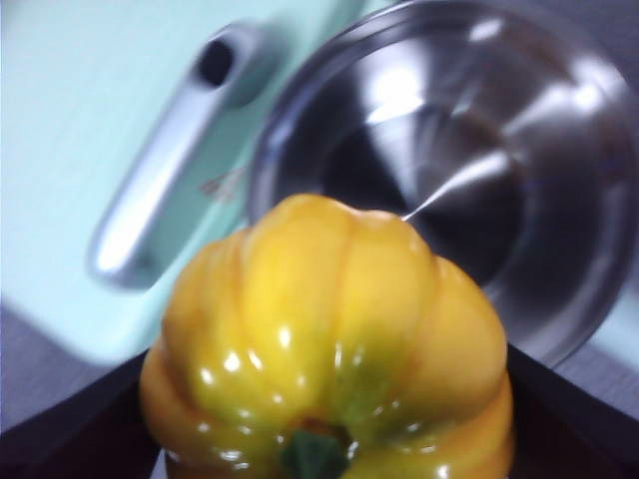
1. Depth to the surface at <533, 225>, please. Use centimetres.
roughly 20.7cm
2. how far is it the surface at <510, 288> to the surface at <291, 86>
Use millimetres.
roughly 134mm
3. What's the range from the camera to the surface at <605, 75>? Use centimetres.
roughly 16.3cm
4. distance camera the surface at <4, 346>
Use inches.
roughly 13.9in
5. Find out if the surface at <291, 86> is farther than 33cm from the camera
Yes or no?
no
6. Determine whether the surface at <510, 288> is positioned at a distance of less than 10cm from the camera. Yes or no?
no
